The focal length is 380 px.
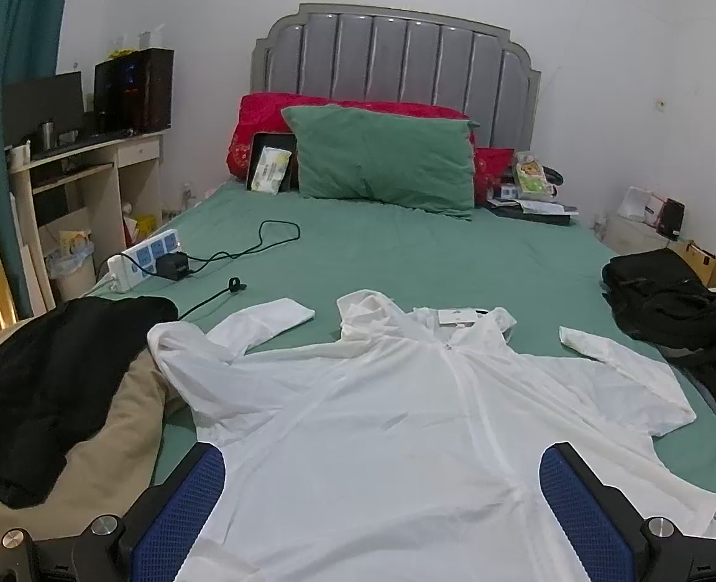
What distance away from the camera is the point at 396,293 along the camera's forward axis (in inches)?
26.86

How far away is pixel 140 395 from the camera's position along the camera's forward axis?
319 millimetres

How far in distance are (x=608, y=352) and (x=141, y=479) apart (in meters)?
0.658

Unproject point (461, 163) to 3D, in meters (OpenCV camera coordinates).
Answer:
(0.338, -0.432, 1.203)

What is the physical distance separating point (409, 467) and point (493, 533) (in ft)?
0.339

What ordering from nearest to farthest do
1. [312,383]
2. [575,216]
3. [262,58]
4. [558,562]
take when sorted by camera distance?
[558,562]
[312,383]
[575,216]
[262,58]

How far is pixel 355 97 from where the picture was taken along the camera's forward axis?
1.704m

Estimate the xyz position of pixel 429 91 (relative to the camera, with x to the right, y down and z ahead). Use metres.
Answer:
(0.333, -0.991, 1.678)

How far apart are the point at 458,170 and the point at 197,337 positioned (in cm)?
105.6

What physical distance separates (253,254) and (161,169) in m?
1.462

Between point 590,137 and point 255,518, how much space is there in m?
2.344

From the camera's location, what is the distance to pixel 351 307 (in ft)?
1.646

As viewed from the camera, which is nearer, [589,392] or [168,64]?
[589,392]

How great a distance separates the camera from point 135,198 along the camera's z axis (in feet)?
5.669

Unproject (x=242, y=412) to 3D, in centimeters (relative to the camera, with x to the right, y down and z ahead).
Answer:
(-11.8, 12.0, 36.0)

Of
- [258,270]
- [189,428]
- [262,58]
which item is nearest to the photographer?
[189,428]

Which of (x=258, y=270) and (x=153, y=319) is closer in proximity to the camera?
(x=153, y=319)

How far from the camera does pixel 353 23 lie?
1.525 m

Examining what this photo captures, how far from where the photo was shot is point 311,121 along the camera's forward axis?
124.2 cm

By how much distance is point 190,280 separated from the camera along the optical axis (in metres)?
0.686

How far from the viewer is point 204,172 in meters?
1.859

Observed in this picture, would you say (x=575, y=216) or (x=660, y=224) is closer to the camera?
(x=575, y=216)

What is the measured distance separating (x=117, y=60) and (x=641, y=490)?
2276 mm
